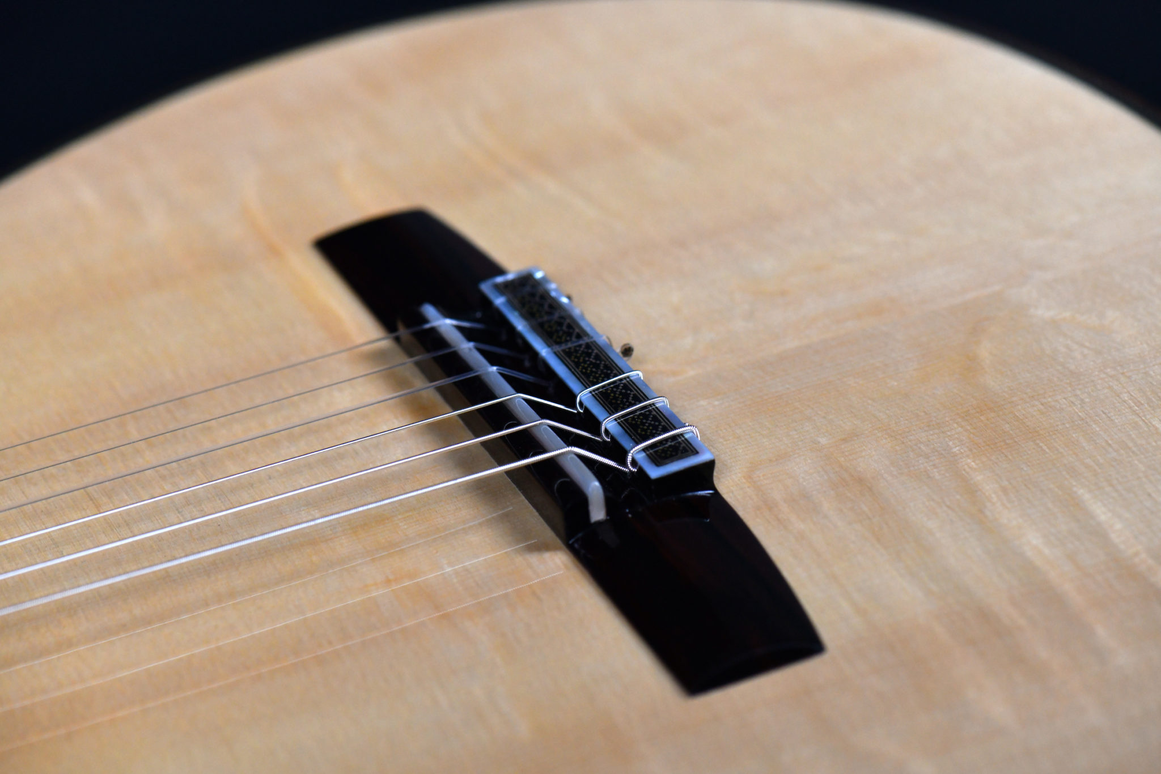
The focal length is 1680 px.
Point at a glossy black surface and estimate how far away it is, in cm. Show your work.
Pixel: (644, 521)
Endpoints: (355, 225), (773, 667)
Size in pixels = √((773 - 355)² + (667 - 225)²) = 608 px
Physical size ≈ 14.0 cm
Distance from the camera = focal length × physical size / size in pixels = 1680 × 14.0 / 608 = 38.7 cm
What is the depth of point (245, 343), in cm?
45.8
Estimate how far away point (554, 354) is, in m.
0.43
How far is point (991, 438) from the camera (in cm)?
40.3
